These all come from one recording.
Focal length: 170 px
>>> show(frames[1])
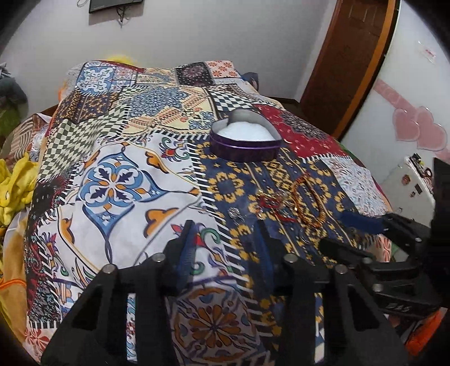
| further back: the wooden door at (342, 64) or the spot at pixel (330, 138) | The wooden door at (342, 64) |
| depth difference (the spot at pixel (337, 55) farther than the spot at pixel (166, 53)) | 180mm |
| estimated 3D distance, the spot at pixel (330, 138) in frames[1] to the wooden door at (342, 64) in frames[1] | 1715mm |
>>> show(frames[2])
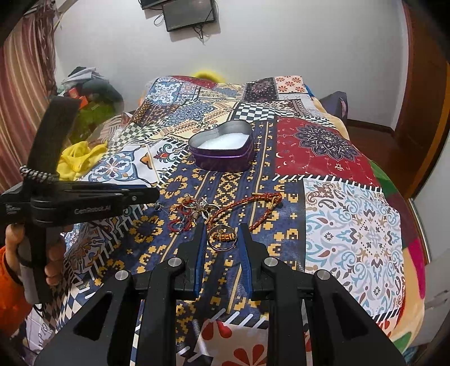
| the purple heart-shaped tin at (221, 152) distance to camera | 215mm |
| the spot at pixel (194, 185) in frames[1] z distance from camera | 196mm |
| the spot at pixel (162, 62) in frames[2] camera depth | 1169mm |
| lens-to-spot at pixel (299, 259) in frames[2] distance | 121mm |
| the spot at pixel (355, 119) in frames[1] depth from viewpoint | 895mm |
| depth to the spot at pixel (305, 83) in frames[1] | 1741mm |
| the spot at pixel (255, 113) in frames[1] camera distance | 270mm |
